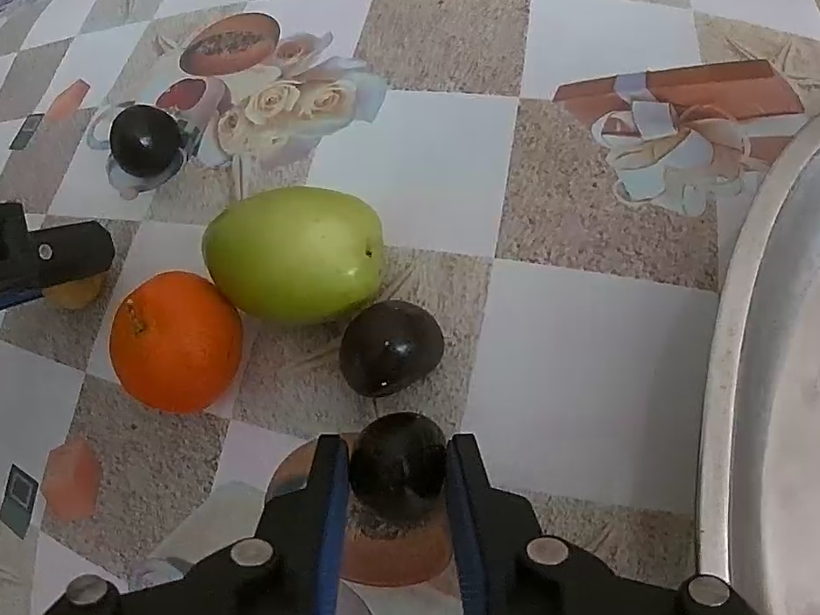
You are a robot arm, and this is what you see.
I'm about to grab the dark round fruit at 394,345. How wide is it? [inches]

About 1.0in.

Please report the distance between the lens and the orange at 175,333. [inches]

Roughly 5.2in from the viewpoint.

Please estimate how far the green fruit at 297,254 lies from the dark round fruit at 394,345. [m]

About 0.032m, straight-line.

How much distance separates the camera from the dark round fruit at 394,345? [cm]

The depth is 12.7cm.

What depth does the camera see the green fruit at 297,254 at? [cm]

Approximately 12.8cm.

